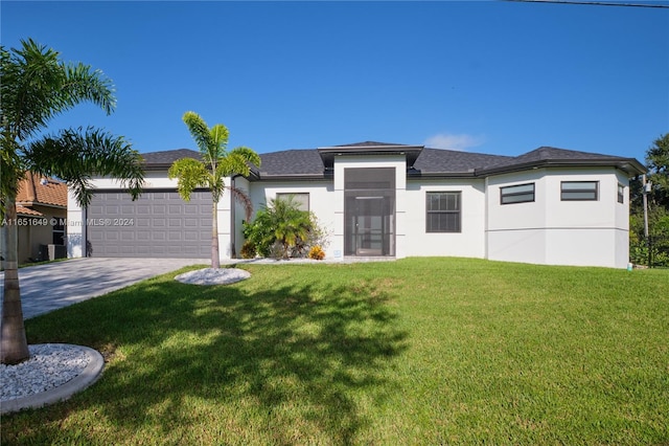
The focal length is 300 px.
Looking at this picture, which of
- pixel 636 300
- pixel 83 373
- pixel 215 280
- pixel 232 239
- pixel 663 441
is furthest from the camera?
pixel 232 239

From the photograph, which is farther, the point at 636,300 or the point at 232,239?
the point at 232,239

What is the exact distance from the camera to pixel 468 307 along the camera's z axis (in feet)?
18.5

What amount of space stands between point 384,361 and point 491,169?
1156cm

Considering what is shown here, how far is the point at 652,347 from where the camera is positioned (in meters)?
3.91

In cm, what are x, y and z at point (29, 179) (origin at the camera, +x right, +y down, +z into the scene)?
(-374, -53, 372)

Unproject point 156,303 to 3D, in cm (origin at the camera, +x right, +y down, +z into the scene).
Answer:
(-338, 152, 575)

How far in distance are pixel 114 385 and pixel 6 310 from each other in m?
1.53

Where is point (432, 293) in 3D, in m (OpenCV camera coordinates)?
(2.11, 1.52, 6.54)

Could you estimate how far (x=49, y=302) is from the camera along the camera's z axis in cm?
580

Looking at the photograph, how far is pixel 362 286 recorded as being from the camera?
721 centimetres

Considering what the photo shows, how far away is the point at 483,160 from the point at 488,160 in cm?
26

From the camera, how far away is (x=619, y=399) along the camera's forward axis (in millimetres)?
2732

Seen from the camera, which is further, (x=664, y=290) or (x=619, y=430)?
(x=664, y=290)

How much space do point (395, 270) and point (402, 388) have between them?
19.9 ft

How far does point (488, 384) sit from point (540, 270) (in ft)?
24.5

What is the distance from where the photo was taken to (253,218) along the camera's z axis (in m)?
13.4

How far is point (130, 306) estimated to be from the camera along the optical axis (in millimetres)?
5500

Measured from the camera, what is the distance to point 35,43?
303cm

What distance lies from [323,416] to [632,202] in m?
39.0

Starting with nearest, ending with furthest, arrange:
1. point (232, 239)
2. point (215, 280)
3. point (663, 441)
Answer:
point (663, 441) → point (215, 280) → point (232, 239)

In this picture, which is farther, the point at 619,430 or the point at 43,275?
the point at 43,275

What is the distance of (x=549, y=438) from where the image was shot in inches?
88.4
